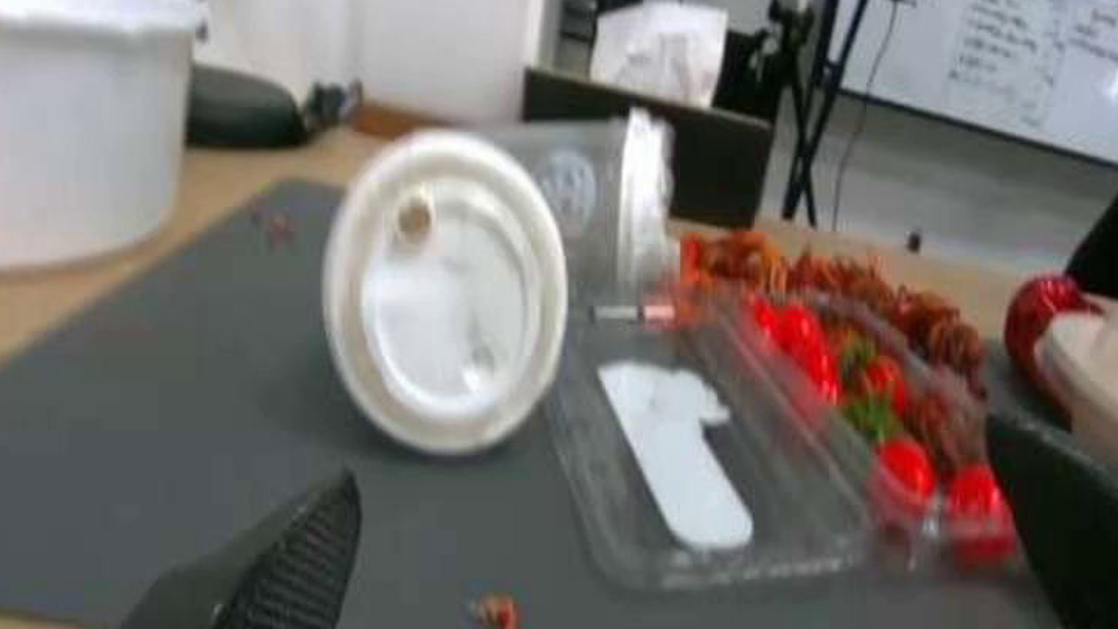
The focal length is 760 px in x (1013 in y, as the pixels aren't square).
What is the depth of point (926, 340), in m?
0.489
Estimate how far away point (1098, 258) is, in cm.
176.9
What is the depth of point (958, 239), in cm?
274.8
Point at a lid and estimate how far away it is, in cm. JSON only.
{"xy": [443, 286], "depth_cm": 27.2}
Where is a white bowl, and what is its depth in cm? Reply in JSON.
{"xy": [24, 69], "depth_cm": 30.9}
